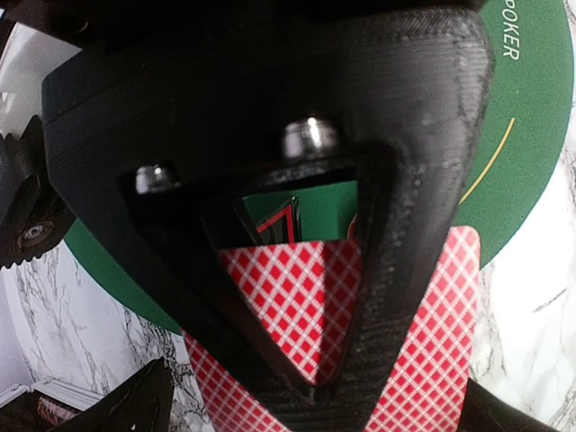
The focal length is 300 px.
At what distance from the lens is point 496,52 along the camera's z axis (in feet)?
0.430

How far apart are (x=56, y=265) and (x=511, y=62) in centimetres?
40.3

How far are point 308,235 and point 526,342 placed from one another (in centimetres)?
15.7

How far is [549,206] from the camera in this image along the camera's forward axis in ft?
0.439

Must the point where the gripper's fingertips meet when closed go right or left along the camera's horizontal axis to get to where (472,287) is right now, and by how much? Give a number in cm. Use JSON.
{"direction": "right", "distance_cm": 3.8}

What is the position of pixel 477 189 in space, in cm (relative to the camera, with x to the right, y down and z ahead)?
(10.0, -1.8, 14.4)

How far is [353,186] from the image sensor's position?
161 millimetres

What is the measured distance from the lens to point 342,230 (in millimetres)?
164

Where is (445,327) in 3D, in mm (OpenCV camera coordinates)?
(33, 23, 58)

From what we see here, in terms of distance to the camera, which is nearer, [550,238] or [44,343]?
[550,238]

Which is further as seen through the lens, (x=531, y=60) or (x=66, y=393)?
(x=66, y=393)

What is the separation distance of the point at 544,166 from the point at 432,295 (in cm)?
14.3

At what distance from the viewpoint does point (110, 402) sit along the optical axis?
0.202 ft

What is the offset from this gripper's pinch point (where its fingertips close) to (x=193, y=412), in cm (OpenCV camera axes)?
(-8.3, 10.4, 11.5)

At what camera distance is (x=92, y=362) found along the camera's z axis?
237mm

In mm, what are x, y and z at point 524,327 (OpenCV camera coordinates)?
(142, 65, 143)

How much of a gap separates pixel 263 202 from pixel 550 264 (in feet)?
0.587

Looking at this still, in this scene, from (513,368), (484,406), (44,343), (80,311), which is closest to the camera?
(484,406)

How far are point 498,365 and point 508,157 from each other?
0.128 meters

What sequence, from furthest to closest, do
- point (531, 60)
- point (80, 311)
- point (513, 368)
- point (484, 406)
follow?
1. point (80, 311)
2. point (513, 368)
3. point (531, 60)
4. point (484, 406)

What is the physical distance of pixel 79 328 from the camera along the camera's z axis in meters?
0.236

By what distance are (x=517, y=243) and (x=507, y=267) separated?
0.60 inches

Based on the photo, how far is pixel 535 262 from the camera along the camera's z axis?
139mm

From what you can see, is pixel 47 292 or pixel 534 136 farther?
pixel 47 292

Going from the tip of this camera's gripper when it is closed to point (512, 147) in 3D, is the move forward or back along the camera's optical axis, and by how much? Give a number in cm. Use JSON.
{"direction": "forward", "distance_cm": 4.3}

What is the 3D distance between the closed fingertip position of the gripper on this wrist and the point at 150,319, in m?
0.158

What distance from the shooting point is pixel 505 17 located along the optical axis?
12.6 cm
